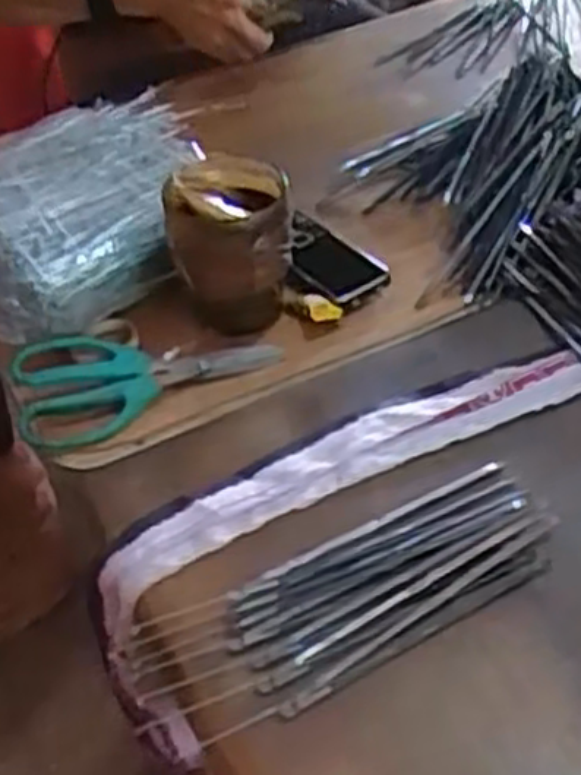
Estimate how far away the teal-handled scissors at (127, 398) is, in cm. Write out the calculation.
Opposite edges: (17, 416), (280, 350)
True size across the line of sight ~ 18.7 cm
Size in pixels = sqrt((280 - 17)**2 + (416 - 350)**2) = 271 px
Focal length ~ 1050 px
Distance = focal length * true size / size in pixels = 1050 * 18.7 / 271 = 72.5 cm
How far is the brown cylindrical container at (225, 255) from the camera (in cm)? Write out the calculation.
Opposite edges: (225, 153), (225, 334)
True size across the line of sight ~ 13.0 cm
Size in pixels = 334 - 153 = 181 px
Distance = focal length * true size / size in pixels = 1050 * 13.0 / 181 = 75.4 cm
